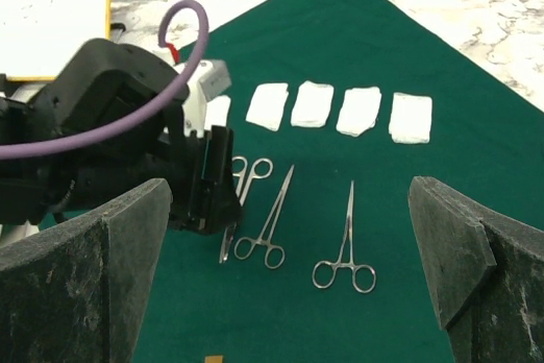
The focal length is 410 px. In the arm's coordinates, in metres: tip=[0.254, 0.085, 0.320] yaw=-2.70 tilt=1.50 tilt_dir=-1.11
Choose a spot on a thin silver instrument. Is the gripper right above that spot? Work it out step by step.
Thin silver instrument: pixel (229, 238)
Going straight down, the gripper lands at: (358, 333)
Gap right in the picture ≈ -0.139 m
Gap up in the picture ≈ 0.107 m
Picture right, in the arm's axes = (cos(yaw), sin(yaw)) = (cos(-2.70), sin(-2.70)) = (-0.904, -0.427)
Picture up, in the arm's axes = (-sin(yaw), cos(yaw)) = (0.427, -0.904)
Move = gap right · picture right + gap up · picture up = -0.139 · (-0.904, -0.427) + 0.107 · (0.427, -0.904) = (0.171, -0.037) m
New position = tip + move = (0.254, 0.085) + (0.171, -0.037) = (0.425, 0.048) m
Length of the move = √(0.171² + (-0.037)²) = 0.175 m
Lined up (within 0.02 m)? 0.175 ≥ 0.02, so no
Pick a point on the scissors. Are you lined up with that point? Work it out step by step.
Scissors: pixel (339, 264)
Going straight down, the gripper lands at: (358, 333)
Gap right in the picture ≈ -0.014 m
Gap up in the picture ≈ 0.067 m
Picture right, in the arm's axes = (cos(yaw), sin(yaw)) = (cos(-2.70), sin(-2.70)) = (-0.904, -0.427)
Picture up, in the arm's axes = (-sin(yaw), cos(yaw)) = (0.427, -0.904)
Move = gap right · picture right + gap up · picture up = -0.014 · (-0.904, -0.427) + 0.067 · (0.427, -0.904) = (0.041, -0.055) m
New position = tip + move = (0.254, 0.085) + (0.041, -0.055) = (0.295, 0.030) m
Length of the move = √(0.041² + (-0.055)²) = 0.069 m
Lined up (within 0.02 m)? 0.069 ≥ 0.02, so no
